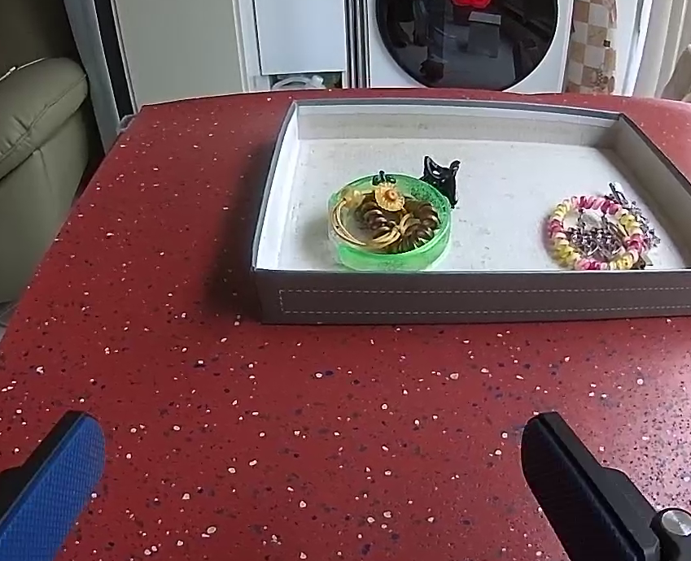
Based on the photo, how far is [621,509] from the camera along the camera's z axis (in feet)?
0.219

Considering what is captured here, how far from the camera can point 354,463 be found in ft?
0.639

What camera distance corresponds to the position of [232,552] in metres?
0.165

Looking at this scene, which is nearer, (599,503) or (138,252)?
(599,503)

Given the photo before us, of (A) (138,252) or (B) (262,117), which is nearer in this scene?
(A) (138,252)

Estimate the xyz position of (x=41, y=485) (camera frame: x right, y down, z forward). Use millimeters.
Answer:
(-53, 37, 71)

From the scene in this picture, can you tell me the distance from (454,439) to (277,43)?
1.246 m

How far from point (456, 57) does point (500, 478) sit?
1.251 meters

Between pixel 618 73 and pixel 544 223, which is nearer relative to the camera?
pixel 544 223

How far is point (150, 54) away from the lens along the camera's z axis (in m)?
0.914

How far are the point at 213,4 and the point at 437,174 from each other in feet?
2.556

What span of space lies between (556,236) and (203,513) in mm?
242

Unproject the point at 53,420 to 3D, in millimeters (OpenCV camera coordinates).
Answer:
(-141, 69, 207)

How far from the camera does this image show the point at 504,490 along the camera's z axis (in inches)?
7.17

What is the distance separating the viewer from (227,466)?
0.194 m

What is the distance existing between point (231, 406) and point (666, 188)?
334mm

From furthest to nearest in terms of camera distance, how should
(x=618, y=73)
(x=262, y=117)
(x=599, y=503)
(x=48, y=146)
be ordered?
1. (x=618, y=73)
2. (x=48, y=146)
3. (x=262, y=117)
4. (x=599, y=503)

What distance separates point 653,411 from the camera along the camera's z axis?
0.203 meters

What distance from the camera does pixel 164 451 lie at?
19.8cm

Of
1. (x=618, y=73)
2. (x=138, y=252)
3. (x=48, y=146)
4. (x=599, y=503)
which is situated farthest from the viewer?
(x=618, y=73)

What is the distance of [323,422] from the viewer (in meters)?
0.210

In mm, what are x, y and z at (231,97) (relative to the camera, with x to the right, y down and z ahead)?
(-117, -190, 488)

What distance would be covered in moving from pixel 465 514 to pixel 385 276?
0.109 m
